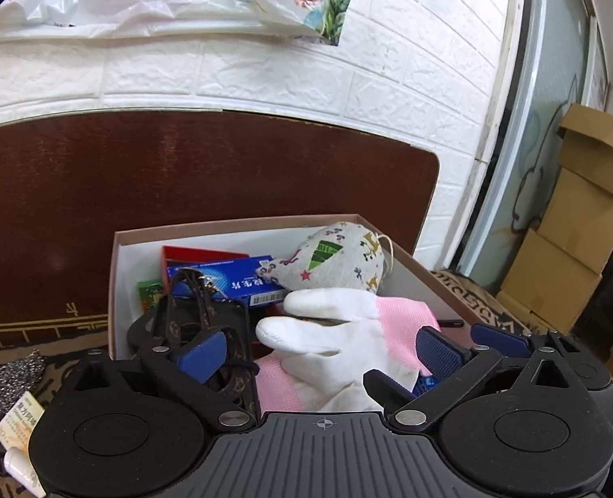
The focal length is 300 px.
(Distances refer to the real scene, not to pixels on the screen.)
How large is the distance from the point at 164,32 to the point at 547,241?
47.54 inches

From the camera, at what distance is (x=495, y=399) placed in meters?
0.057

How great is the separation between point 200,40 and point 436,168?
0.401m

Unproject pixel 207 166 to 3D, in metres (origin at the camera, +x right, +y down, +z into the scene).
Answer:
(-0.100, -0.083, 0.286)

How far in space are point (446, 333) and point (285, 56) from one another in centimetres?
34.9

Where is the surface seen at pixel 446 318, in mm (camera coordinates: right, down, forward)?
(144, 71, 282)

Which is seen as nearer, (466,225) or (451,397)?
(451,397)

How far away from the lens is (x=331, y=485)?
41 mm

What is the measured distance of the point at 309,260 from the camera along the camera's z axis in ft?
0.867

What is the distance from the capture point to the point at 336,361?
192 millimetres

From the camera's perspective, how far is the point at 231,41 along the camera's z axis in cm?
25.7

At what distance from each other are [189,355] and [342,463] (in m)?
0.075

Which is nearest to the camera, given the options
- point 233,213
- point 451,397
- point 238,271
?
point 451,397

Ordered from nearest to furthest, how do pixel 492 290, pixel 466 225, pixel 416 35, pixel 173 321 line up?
1. pixel 173 321
2. pixel 416 35
3. pixel 466 225
4. pixel 492 290

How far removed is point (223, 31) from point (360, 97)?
0.691ft

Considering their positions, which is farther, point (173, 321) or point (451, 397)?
point (173, 321)

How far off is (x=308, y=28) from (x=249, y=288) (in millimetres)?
255

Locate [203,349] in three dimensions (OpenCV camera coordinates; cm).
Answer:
(-4.2, 4.0, 11.2)

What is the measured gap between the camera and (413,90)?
1.352 ft

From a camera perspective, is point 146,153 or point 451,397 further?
point 146,153

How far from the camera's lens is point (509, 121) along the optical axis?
0.589 metres

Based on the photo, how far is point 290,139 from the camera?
12.47 inches

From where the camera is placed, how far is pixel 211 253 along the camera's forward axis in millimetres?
311
